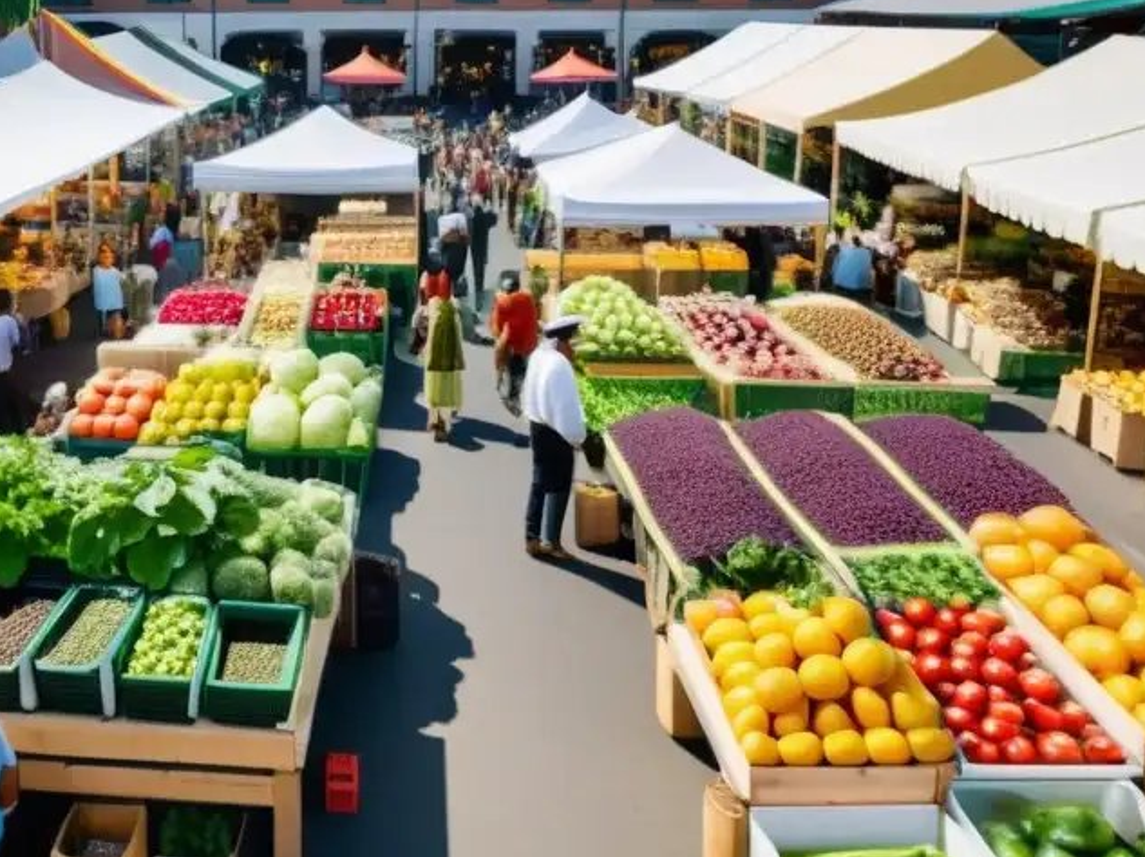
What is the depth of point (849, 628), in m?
5.891
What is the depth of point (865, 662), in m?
5.648
